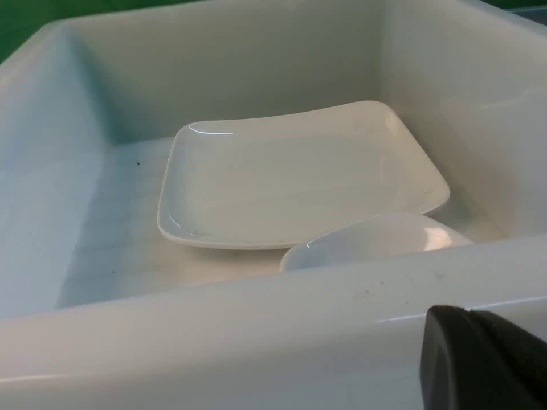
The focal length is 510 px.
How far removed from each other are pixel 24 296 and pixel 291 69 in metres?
0.380

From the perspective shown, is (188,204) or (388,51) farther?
(388,51)

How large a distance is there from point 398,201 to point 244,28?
271 millimetres

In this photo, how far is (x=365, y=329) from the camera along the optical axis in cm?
14.4

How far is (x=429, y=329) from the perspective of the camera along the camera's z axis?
113 mm

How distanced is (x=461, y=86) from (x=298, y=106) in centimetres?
21.8

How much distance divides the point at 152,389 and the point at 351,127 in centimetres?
43.7

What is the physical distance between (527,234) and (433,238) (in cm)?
7.5

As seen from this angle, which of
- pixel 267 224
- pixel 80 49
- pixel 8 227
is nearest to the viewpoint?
pixel 8 227

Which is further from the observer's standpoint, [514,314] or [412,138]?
[412,138]

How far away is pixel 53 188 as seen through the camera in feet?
1.337

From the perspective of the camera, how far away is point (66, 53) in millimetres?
511

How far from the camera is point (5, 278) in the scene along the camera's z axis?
309 mm

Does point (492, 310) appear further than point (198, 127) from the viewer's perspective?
No

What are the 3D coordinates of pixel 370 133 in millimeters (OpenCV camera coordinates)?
(98, -73, 525)

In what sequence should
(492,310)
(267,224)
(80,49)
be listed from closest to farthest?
(492,310) < (267,224) < (80,49)

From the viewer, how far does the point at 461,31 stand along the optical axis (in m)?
0.425

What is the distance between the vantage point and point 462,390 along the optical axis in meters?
0.085

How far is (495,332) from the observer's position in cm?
10.1

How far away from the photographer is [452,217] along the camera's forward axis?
0.415 m

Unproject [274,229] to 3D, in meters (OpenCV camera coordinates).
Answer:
(0.001, 0.019, 0.406)

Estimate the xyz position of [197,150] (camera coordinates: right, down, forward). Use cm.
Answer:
(-7.9, -5.7, 53.4)

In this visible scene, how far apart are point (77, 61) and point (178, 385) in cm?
47.2
